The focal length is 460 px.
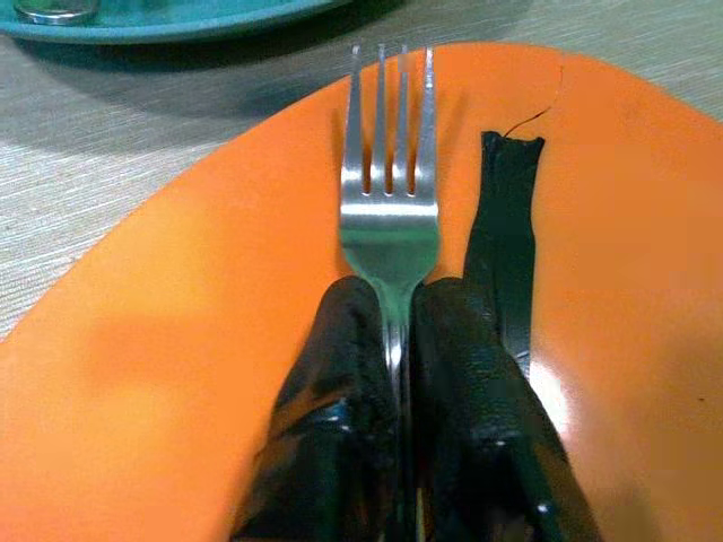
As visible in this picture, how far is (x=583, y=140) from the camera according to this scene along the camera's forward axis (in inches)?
4.75

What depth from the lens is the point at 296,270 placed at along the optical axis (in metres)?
0.104

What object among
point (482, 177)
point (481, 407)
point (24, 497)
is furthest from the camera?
point (482, 177)

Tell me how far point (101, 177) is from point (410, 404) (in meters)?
0.106

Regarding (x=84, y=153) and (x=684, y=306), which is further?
(x=84, y=153)

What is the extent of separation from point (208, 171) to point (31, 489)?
75 mm

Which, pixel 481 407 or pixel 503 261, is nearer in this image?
pixel 481 407

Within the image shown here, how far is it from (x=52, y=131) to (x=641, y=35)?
7.46 inches

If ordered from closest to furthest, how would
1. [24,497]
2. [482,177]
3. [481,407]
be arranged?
[481,407], [24,497], [482,177]

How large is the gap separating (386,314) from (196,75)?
0.100m

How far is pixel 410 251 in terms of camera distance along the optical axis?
10.9cm

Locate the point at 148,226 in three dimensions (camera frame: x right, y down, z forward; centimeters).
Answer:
(-5.0, -0.9, 10.8)

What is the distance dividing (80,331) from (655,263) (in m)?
0.131

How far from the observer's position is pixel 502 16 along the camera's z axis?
0.156 meters

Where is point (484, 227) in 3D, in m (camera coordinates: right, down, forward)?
(0.029, -0.009, 0.109)

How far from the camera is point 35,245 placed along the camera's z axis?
11.9 centimetres

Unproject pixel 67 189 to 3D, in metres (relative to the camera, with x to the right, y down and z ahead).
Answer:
(-0.082, -0.022, 0.127)

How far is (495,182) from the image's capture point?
114mm

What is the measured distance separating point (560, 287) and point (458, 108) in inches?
2.08

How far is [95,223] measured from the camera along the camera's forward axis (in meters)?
0.122

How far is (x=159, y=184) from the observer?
0.420ft

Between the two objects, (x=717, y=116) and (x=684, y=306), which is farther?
(x=717, y=116)

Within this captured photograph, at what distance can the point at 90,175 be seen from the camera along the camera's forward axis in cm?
12.8
